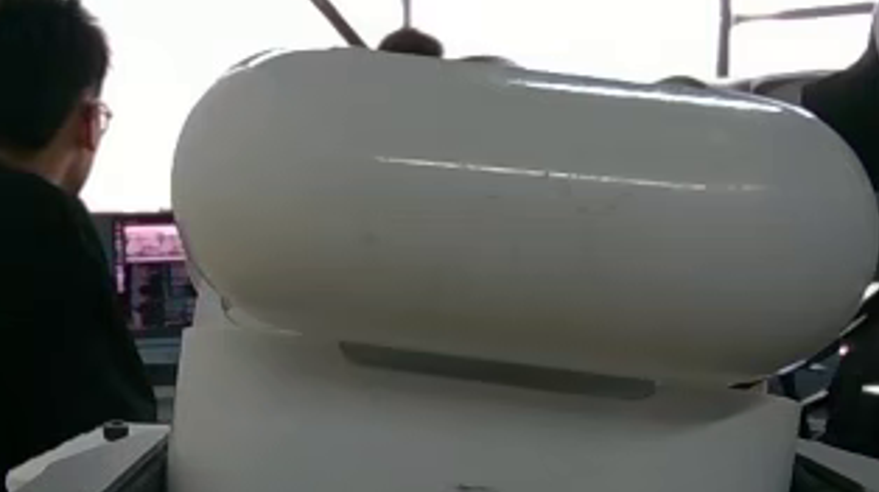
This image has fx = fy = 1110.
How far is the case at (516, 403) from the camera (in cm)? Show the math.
Actual size ≈ 4.9 cm
Edge pixels: (181, 364), (793, 437)
Apparent size = √((793 - 181)² + (437 - 364)²) = 616 px
Depth = focal length × actual size / apparent size = 1110 × 4.9 / 616 = 8.8 cm
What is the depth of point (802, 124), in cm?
7.9
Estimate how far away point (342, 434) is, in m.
0.09
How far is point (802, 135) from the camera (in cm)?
7.8
